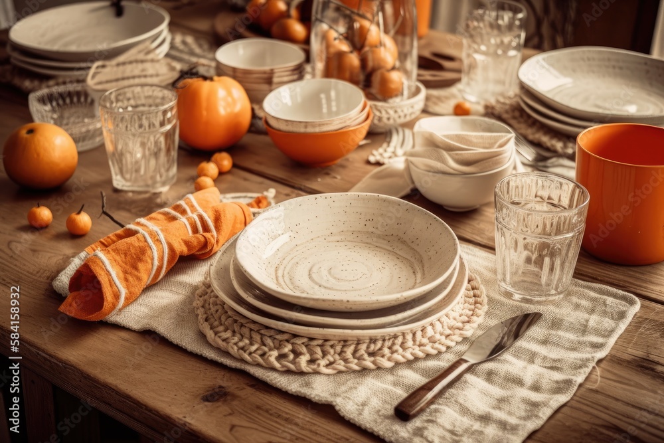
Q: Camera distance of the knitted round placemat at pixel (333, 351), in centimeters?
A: About 102.9 cm.
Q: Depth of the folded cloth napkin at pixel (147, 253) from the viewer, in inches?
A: Somewhere near 44.7 in.
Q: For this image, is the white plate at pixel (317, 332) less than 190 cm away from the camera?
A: Yes.
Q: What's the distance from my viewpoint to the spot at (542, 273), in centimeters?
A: I'd say 112.6 cm.
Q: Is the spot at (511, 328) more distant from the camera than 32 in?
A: Yes.
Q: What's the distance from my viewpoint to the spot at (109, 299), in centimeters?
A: Approximately 109.1 cm.
